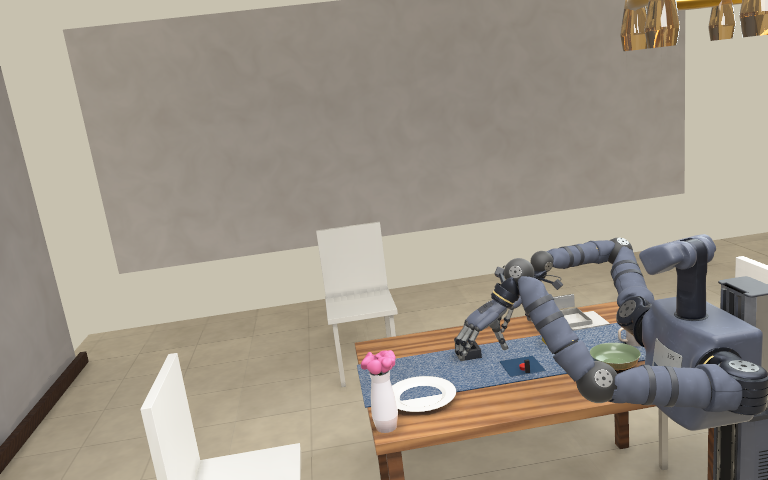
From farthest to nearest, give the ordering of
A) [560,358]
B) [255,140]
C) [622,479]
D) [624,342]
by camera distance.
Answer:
1. [255,140]
2. [622,479]
3. [624,342]
4. [560,358]

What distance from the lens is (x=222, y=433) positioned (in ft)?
11.956

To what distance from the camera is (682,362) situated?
159.2 cm

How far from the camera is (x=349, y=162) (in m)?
7.509

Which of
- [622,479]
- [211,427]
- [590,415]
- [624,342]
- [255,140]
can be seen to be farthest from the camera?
[255,140]

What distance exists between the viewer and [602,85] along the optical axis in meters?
7.678

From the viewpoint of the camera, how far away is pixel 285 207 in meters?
7.539

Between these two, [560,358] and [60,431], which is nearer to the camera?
[560,358]

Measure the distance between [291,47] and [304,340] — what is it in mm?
3769

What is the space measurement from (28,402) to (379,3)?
210.31 inches

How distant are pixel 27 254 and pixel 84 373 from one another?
3.254ft

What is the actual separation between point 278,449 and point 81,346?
3476 mm

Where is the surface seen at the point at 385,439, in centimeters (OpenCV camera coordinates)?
(0.5, 65.7, 205.5)

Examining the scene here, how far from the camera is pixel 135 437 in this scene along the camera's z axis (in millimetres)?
3714

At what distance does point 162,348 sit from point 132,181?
2.936 meters

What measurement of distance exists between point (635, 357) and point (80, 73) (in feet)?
21.883

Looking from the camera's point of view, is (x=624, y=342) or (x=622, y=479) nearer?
(x=624, y=342)

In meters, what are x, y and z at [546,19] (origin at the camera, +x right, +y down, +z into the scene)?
(1.928, -2.616, 7.407)

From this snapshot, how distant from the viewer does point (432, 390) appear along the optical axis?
7.625ft

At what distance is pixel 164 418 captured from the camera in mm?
2113

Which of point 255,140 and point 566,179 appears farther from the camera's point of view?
point 566,179

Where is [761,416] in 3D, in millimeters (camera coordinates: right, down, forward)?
(991, 464, 1640)

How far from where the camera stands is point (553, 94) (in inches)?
300.31
